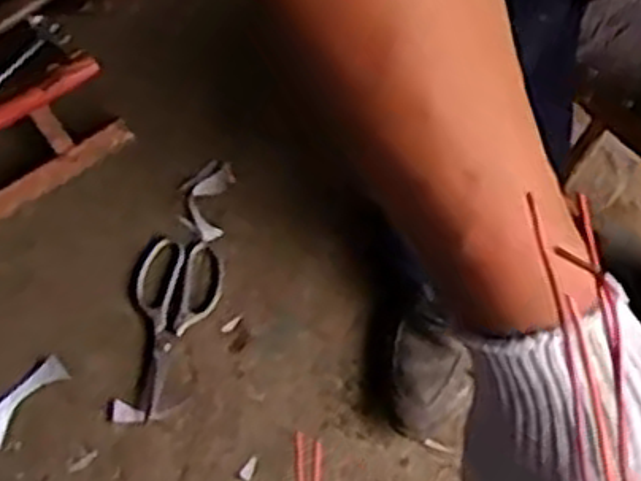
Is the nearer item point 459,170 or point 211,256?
point 459,170

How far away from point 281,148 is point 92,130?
0.218 m

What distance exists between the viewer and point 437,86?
318 mm

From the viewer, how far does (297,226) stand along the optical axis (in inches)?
47.55

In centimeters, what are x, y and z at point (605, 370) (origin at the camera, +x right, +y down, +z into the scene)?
(9.3, 4.2, 33.6)

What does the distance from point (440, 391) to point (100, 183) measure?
1.610ft

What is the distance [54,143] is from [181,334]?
267mm

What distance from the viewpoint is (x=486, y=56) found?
0.330 metres

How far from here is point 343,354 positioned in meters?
1.145

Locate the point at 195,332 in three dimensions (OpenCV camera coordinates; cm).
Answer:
(-13.3, 9.7, 116.2)

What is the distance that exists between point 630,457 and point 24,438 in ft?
3.076

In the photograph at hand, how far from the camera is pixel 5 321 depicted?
4.016 ft

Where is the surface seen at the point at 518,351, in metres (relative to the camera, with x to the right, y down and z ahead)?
(0.065, 0.036, 0.341)

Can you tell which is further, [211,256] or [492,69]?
[211,256]

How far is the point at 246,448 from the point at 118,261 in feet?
0.965

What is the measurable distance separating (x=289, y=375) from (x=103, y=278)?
0.887ft

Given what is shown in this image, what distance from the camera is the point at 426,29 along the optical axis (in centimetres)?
31.4

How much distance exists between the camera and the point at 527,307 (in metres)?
0.333

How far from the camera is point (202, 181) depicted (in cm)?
122.2

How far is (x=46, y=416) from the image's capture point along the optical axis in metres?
1.194

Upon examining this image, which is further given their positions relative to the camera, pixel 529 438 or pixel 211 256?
pixel 211 256
